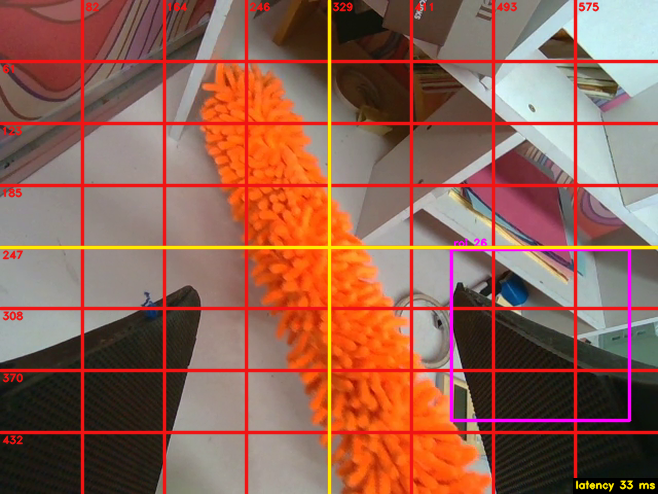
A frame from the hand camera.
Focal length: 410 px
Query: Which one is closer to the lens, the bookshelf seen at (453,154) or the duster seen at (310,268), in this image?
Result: The duster.
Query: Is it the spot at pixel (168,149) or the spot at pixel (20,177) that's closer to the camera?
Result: The spot at pixel (20,177).
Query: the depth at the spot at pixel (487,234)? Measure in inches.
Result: Approx. 17.9 inches.
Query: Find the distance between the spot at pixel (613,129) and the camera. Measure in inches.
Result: Approx. 16.3 inches.
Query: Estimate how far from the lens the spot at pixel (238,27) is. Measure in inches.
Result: Approx. 15.8 inches.
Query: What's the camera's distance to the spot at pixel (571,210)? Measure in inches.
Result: Approx. 23.0 inches.
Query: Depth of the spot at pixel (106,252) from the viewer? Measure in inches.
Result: Approx. 13.9 inches.
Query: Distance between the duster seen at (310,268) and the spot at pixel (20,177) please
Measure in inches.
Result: Approx. 10.4 inches.
